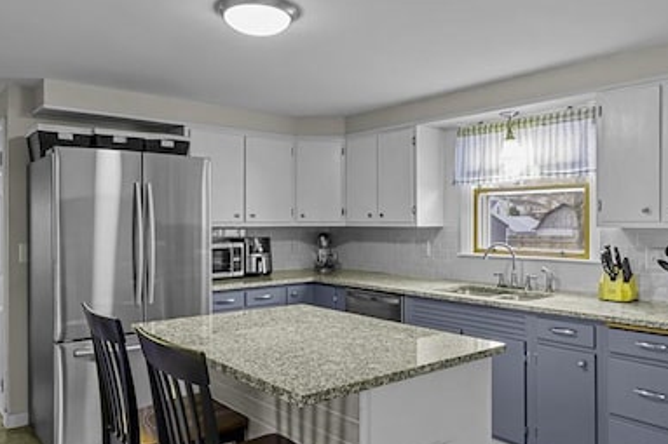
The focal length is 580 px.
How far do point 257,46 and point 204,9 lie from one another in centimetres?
56

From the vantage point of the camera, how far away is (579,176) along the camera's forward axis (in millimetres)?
3691

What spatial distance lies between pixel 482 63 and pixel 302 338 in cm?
211

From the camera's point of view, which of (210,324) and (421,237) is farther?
(421,237)

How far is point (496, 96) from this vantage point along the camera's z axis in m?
3.86

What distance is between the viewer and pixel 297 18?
2709 millimetres

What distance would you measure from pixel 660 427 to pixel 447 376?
4.89 ft

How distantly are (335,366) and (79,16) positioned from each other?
2035mm

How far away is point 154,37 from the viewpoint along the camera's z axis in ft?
9.87

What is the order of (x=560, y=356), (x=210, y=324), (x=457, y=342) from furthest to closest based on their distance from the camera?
(x=560, y=356) > (x=210, y=324) > (x=457, y=342)

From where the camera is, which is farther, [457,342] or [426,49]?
[426,49]

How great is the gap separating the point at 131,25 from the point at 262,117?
218cm

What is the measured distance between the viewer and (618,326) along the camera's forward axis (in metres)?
2.83

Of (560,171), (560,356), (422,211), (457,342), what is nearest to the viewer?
(457,342)

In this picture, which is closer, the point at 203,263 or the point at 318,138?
the point at 203,263

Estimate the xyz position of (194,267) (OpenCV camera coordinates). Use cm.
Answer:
(-91, 30, 386)

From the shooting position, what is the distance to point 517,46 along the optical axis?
309 centimetres

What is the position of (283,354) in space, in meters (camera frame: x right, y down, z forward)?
(-0.16, 0.43, 1.90)

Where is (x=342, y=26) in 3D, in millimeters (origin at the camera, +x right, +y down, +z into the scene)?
(46, -940, 2851)

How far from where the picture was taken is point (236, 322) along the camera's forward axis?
251cm

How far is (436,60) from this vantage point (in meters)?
3.38

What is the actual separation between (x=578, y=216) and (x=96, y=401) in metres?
3.23

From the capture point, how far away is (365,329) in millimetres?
2320
